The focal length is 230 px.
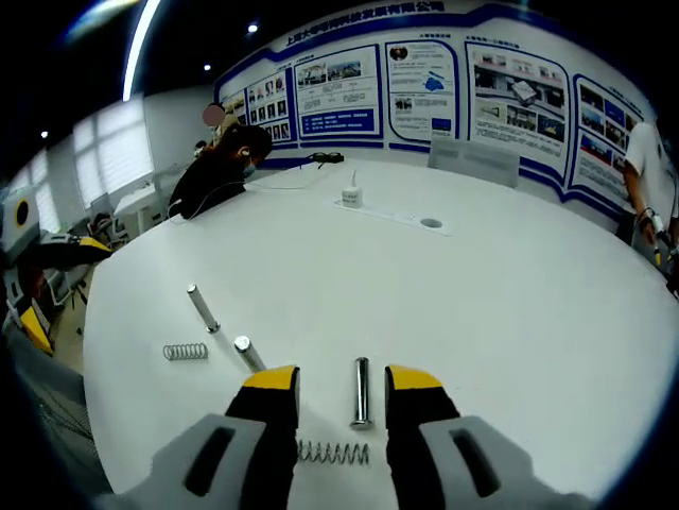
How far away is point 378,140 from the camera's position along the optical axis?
6.701ft

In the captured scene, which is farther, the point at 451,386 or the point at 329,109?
the point at 329,109

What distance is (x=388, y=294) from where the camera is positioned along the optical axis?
241 millimetres

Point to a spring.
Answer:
[332,455]

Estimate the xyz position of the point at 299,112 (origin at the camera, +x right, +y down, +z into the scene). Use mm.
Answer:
(-562, -1922, 2344)

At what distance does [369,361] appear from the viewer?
0.174m

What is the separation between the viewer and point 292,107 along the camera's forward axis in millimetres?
2363

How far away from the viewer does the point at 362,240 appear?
345 millimetres

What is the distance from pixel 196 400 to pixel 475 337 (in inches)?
10.40

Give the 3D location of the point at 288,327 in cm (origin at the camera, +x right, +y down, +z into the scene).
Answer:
(-5.5, 6.4, 20.8)

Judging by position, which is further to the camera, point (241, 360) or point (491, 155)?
point (491, 155)

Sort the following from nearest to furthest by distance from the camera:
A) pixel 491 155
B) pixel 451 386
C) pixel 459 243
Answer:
1. pixel 451 386
2. pixel 459 243
3. pixel 491 155

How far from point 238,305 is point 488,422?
0.275 meters

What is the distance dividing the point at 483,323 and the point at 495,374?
6.2cm

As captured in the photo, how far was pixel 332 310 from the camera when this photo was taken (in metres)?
0.226

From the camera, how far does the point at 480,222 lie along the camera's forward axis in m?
0.394

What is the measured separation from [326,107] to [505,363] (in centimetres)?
275.0

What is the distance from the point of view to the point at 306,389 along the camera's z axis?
0.154 m
